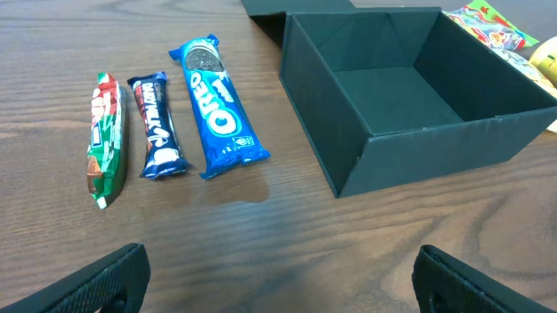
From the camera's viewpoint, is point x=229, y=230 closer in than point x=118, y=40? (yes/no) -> yes
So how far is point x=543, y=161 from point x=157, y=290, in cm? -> 40.3 cm
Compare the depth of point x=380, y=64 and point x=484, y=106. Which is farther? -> point x=380, y=64
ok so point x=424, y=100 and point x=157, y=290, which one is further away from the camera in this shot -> point x=424, y=100
